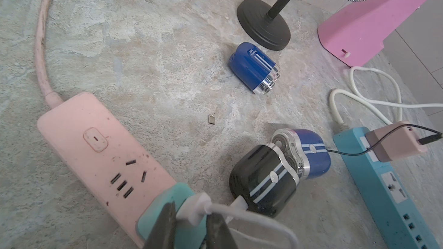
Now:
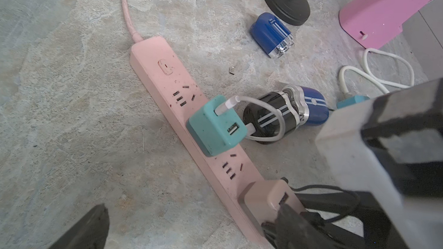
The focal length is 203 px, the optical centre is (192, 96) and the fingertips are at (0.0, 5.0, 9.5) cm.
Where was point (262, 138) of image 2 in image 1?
[258, 217]
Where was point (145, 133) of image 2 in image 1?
[91, 247]
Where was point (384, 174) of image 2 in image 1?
out of view
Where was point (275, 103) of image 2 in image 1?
[268, 161]
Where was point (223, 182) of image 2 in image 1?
out of view
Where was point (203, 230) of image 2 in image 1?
out of view
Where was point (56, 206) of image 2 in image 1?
out of view
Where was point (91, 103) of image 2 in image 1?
[0, 216]
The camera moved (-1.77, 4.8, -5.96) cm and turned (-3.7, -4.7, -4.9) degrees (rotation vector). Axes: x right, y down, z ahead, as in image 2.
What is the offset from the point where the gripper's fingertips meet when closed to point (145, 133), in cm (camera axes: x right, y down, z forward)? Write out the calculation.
Match in image 1: (91, 247)
Lens distortion: small
With the camera's turn undone = (91, 247) rotated by (3.7, 4.7, 4.9) degrees = (104, 215)
Disparity in y = 215 - 133 = 82 px
Pixels from centre = 215 - 96 = 119 px
Depth = (focal length * move down - pixels from centre * move ahead) / disparity = (203 * 4.8 - 119 * (-5.96)) / 82 = (974.4 - (-709.24)) / 82 = 1683.64 / 82 = 20.5 cm
Right of the camera ~ -4.8 cm
Down from the camera ~ 3.5 cm
Offset = (right, down, depth) - fingertips = (-4.8, 3.5, 20.5) - (0.0, 5.0, 9.5) = (-4.8, -1.5, 11.0) cm
If I closed now, would that point be between the fingertips? no
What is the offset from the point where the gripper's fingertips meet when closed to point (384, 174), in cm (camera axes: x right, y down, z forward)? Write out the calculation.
Match in image 1: out of view, so can't triangulate
Depth ~ 7.8 cm
Right of the camera ~ 7.4 cm
Down from the camera ~ 2.8 cm
Offset = (right, down, depth) - fingertips = (7.4, 2.8, 7.8) - (0.0, 5.0, 9.5) = (7.4, -2.2, -1.7) cm
If I closed now, would that point be between the fingertips? no
